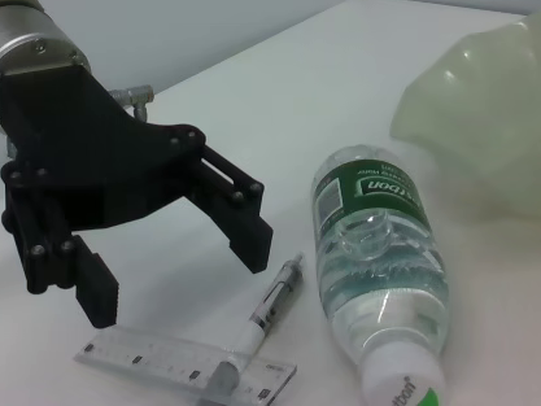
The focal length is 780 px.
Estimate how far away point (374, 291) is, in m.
0.34
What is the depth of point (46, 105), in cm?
36.0
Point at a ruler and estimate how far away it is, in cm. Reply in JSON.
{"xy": [183, 367], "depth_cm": 41.1}
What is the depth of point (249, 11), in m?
0.90
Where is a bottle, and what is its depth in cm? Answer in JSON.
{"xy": [380, 262], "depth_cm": 35.6}
